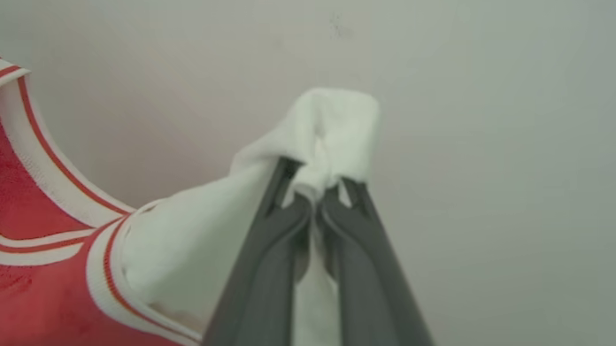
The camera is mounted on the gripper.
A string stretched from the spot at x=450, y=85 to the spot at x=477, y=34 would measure 0.033 meters.
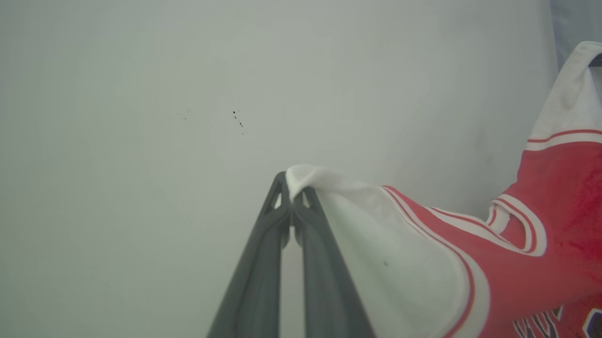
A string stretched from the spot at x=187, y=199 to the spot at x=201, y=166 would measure 0.073 meters.
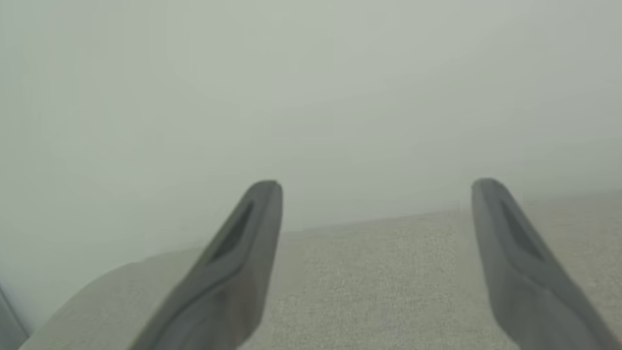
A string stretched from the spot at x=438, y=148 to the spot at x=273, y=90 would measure 0.231 meters.
